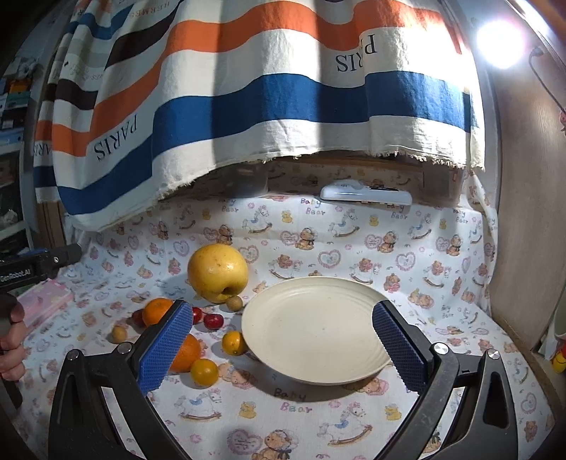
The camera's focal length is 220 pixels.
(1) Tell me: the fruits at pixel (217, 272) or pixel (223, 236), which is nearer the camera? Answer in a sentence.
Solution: The fruits at pixel (217, 272) are nearer.
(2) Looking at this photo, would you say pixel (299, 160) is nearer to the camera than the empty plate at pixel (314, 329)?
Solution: no
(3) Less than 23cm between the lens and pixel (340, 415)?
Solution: yes
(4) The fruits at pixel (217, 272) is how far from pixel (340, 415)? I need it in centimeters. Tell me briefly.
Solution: About 22.1cm apart.
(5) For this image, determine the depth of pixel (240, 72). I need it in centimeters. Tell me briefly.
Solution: About 23.5cm.
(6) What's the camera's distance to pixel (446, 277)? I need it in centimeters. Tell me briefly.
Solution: Roughly 28.6cm.
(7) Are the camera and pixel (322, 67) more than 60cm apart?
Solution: no
